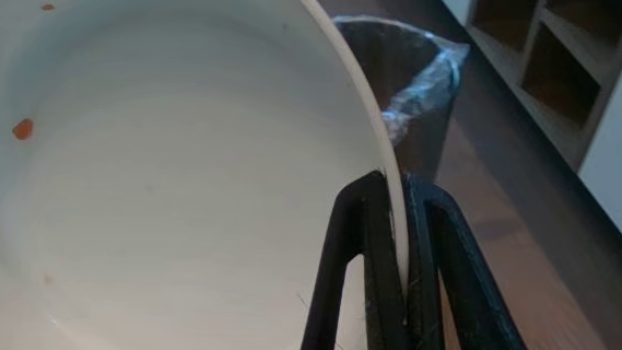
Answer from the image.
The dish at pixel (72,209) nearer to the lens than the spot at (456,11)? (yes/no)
yes
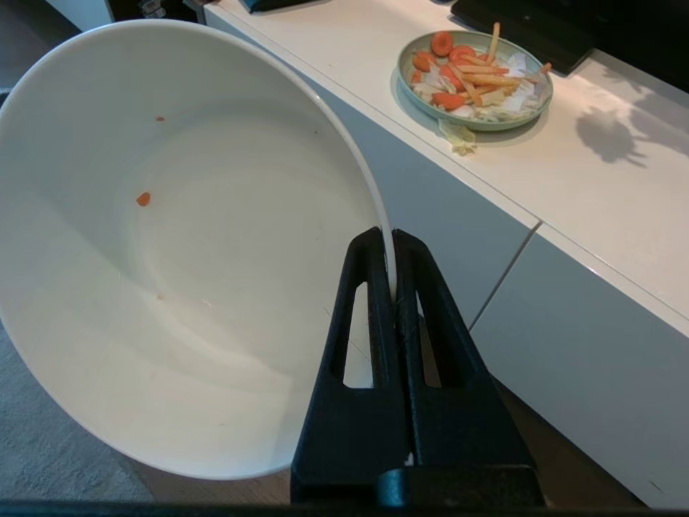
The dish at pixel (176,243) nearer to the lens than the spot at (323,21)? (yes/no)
yes
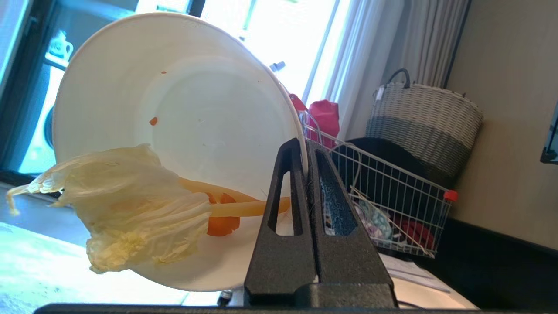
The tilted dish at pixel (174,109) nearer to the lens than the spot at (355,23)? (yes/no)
yes
